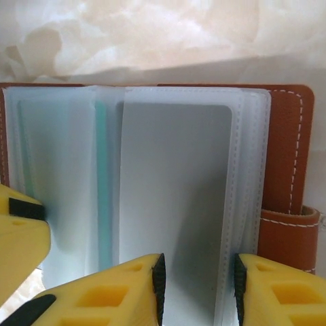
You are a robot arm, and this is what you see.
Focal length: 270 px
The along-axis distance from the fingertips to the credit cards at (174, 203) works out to 0.016 meters.
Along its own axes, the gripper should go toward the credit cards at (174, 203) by 0.009 meters to the left and 0.016 meters up.
